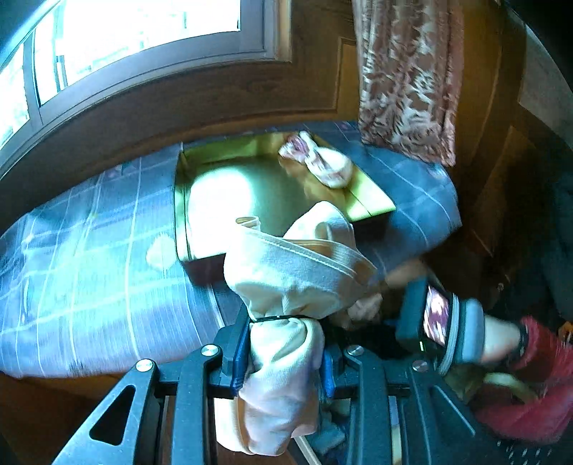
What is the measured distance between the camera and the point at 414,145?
462mm

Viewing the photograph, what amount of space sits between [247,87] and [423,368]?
2.001ft

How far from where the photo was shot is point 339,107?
55.5 cm

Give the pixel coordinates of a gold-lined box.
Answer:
[229,200]

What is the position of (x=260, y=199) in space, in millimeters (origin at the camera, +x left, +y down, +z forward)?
(35, -78, 356)

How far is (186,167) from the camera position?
0.404 metres

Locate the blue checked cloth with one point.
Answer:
(86,258)

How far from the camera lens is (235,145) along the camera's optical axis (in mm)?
417

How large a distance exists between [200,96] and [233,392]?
0.590 meters

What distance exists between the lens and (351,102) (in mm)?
547

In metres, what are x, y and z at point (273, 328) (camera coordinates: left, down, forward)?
(0.004, 0.035, 0.088)

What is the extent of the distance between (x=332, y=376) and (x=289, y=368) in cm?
1.8

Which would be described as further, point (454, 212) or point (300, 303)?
point (454, 212)

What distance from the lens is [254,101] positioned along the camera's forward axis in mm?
483

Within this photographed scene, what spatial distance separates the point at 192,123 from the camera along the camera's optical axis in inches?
18.61

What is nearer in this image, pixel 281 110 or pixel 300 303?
pixel 300 303

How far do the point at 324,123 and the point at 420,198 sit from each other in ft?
1.181

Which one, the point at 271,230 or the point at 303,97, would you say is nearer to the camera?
the point at 271,230

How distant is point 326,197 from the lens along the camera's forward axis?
0.360 m
